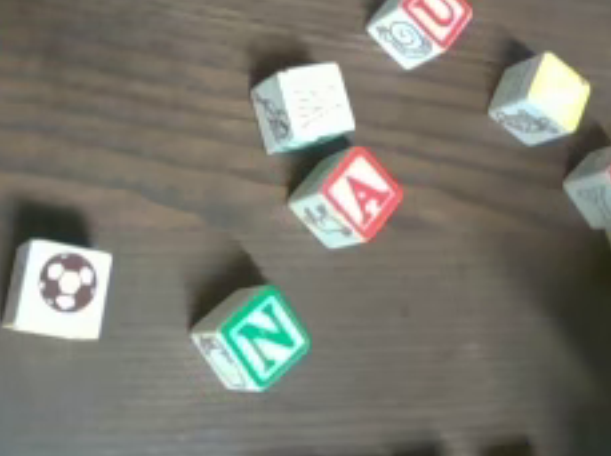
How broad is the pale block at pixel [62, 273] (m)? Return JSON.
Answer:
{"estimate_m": 0.033}
